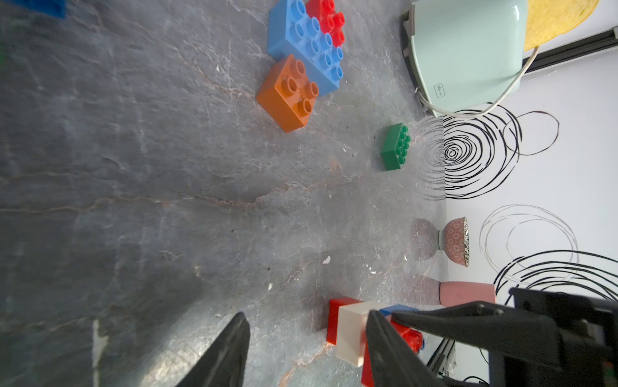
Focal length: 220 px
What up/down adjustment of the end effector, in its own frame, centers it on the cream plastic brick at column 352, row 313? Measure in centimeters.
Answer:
down 5.4 centimeters
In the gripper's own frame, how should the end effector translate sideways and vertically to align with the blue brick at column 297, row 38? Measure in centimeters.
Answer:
left 0.6 centimeters, up 11.1 centimeters
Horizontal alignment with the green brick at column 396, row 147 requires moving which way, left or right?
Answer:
right
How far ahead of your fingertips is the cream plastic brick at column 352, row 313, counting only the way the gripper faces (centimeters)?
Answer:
around 4.1 centimeters
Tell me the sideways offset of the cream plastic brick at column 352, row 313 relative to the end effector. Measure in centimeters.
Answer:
right 3.4 centimeters
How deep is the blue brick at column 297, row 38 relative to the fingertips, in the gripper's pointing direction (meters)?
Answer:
around 0.110 meters
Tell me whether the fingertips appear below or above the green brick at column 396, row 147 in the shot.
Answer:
below
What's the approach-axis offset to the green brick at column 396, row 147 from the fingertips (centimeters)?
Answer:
around 22.4 centimeters
